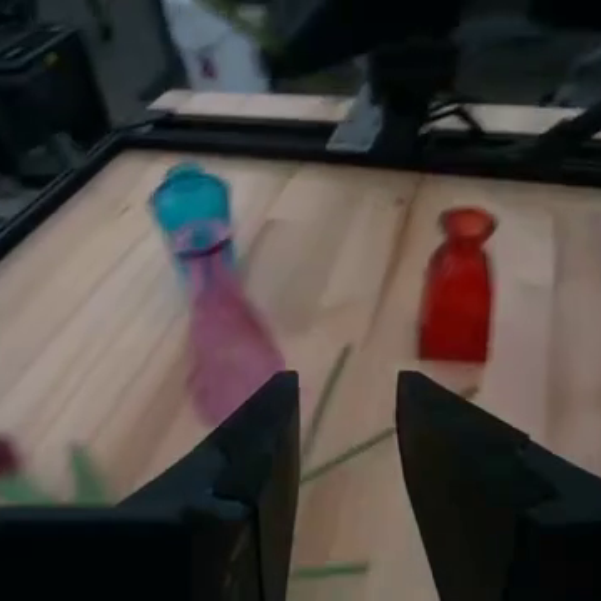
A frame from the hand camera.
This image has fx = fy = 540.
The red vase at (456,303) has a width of 43 millimeters.
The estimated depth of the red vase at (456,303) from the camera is 373 millimeters.
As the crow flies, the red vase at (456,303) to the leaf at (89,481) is 274 millimeters.
